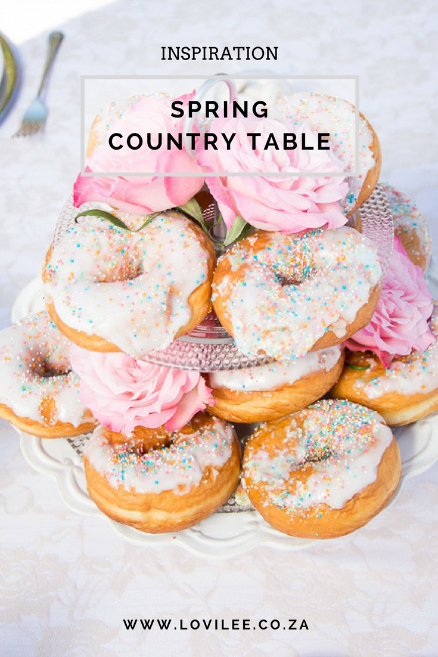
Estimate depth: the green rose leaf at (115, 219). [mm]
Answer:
581
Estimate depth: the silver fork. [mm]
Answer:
1054
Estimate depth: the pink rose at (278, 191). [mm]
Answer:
552
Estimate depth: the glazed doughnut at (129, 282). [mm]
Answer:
566
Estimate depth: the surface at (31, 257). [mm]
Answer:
889
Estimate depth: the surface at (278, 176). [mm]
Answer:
553
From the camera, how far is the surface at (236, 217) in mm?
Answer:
569
